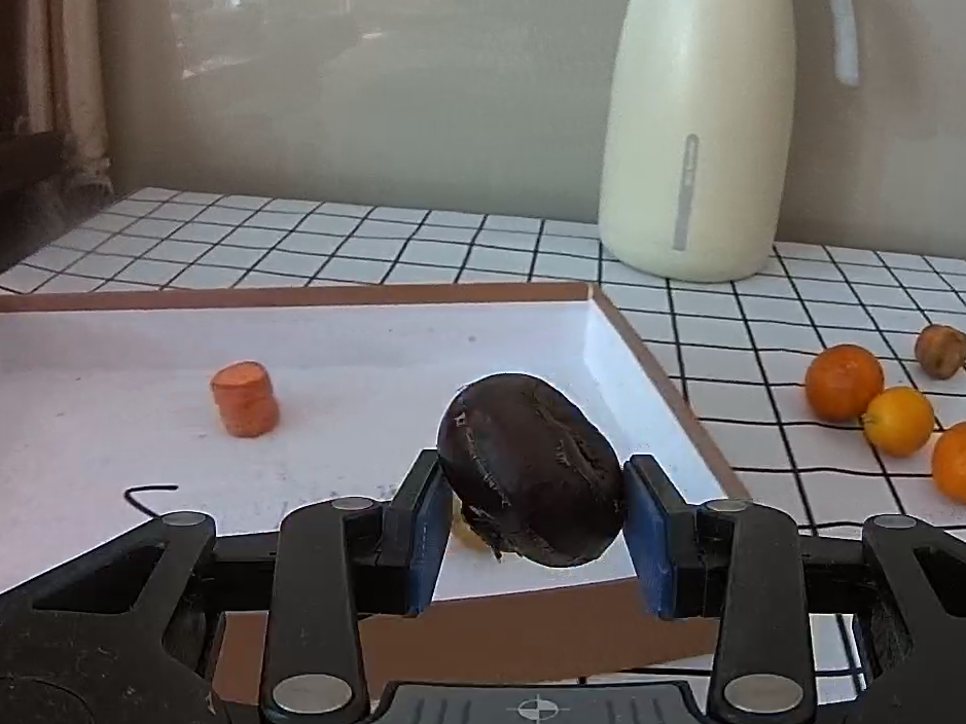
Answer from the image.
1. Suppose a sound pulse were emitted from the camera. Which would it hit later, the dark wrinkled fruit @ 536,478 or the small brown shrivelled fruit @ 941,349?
The small brown shrivelled fruit
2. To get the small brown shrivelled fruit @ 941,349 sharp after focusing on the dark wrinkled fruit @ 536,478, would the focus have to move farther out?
Yes
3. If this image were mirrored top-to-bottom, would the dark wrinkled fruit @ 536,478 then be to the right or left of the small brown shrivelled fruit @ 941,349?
Left
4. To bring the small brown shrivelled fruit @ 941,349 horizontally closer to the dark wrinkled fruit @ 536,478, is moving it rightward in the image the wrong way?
Yes
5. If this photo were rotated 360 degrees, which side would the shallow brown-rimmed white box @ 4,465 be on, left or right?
Left
